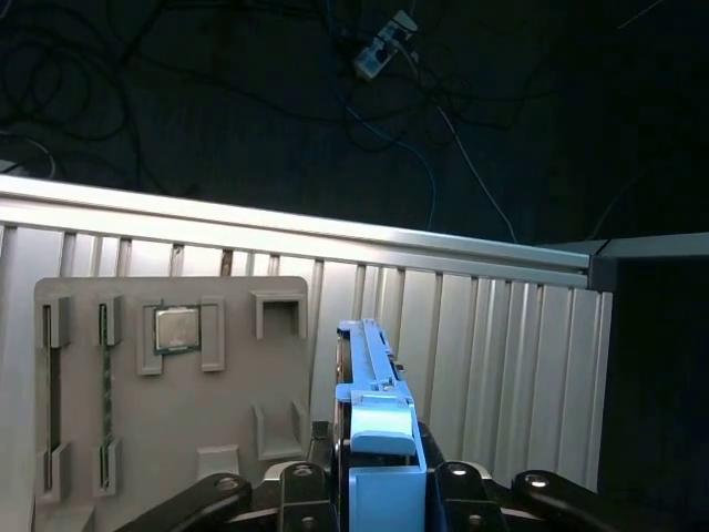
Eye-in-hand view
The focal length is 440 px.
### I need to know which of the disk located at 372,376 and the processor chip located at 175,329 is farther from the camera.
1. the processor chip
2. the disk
1

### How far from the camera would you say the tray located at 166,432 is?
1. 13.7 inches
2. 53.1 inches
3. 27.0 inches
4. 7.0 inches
1

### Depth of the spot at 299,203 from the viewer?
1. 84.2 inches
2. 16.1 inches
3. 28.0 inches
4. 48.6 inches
4

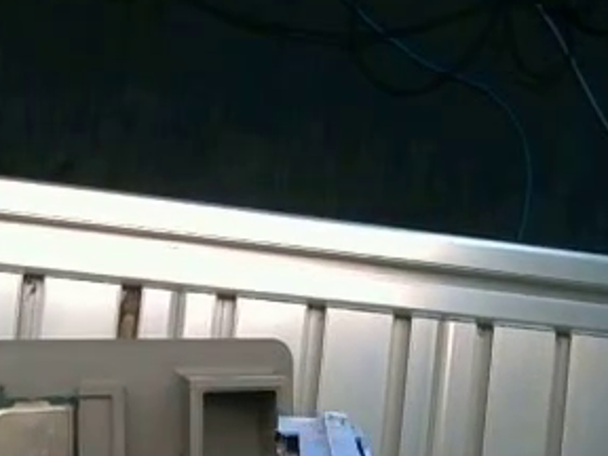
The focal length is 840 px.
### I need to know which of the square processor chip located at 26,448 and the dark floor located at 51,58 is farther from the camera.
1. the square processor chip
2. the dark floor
2

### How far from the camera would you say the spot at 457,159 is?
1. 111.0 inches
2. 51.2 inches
2

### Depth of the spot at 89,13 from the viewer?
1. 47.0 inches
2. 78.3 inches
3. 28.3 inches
1

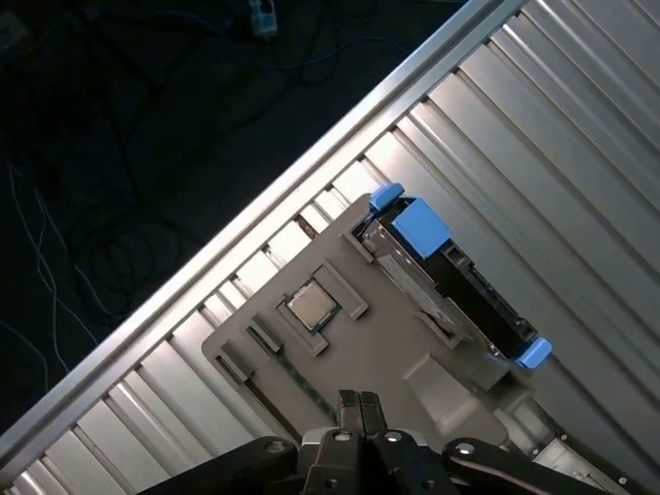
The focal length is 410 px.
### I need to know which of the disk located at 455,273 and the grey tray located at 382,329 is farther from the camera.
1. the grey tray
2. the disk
1

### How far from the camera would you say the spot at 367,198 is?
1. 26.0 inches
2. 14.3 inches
2

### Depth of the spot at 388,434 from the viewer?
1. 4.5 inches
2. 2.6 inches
1

